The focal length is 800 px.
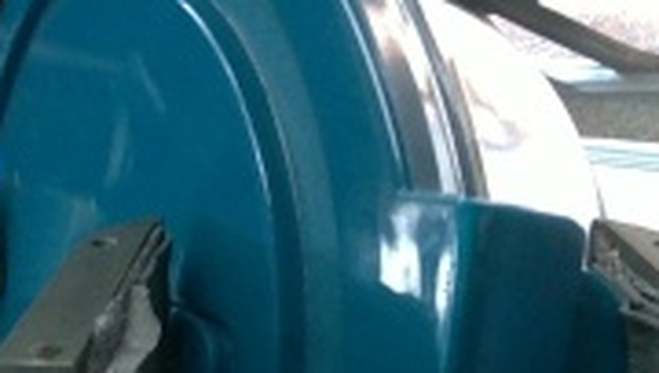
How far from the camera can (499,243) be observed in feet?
0.215

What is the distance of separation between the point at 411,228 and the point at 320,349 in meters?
0.017

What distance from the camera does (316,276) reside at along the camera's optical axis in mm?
77

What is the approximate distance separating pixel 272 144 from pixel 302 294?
0.015 m

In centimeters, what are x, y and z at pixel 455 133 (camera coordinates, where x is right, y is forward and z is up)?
(1.2, 7.5, 0.5)

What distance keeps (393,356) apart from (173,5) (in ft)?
0.171

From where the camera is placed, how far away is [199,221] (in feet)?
0.302

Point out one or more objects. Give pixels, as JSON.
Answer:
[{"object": "lid", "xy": [177, 162]}]

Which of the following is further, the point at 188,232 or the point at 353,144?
the point at 188,232

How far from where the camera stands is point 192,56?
94mm

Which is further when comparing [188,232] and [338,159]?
[188,232]

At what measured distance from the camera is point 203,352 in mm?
87

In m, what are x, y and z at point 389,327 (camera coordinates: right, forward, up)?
(0.005, 0.070, -0.012)

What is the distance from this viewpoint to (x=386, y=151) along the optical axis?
0.070m

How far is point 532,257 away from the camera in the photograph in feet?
0.224

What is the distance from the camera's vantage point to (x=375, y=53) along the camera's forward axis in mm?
72

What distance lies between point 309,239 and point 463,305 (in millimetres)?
19
